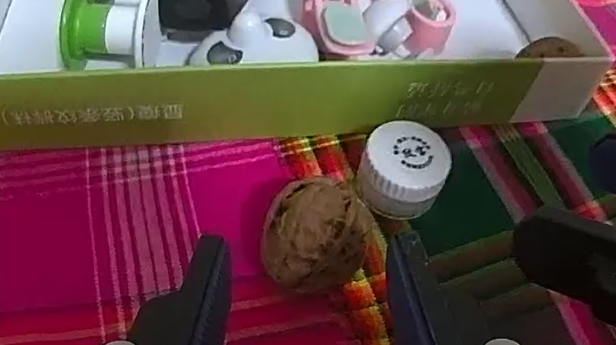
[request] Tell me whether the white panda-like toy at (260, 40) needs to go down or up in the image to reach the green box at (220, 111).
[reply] Down.
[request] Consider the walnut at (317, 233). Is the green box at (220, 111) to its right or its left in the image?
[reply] Left.
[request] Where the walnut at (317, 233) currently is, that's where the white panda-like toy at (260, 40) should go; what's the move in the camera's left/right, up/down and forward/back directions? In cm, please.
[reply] Right by 1.9 cm / down by 5.5 cm / back by 5.1 cm.
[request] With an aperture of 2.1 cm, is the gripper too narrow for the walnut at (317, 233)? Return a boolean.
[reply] True
